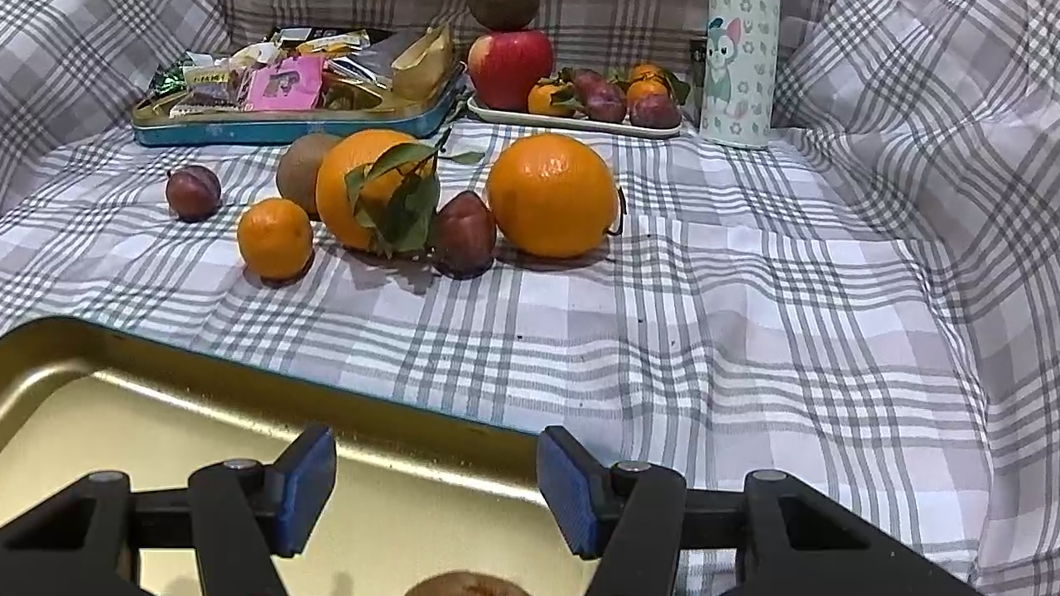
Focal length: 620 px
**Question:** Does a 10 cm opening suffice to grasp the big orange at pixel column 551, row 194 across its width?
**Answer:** Yes

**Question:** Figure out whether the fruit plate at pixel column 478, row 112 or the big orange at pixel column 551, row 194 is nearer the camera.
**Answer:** The big orange

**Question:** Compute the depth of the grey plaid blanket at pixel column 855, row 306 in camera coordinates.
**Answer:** Around 29.4 cm

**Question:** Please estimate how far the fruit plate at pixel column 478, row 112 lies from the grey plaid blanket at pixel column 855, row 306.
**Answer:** Around 34.3 cm

